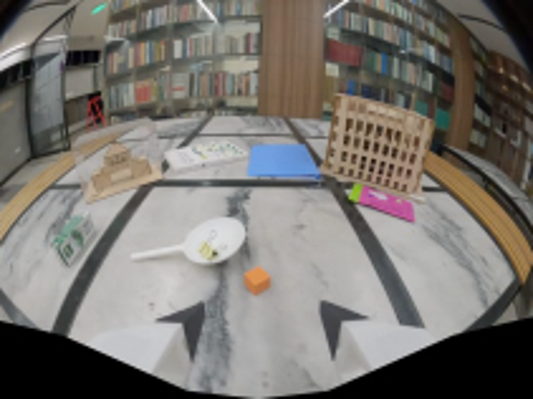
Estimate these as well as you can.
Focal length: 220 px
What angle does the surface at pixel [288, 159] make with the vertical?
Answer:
89°
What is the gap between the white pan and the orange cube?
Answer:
5 centimetres
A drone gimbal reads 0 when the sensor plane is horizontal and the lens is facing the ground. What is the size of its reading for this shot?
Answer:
59°
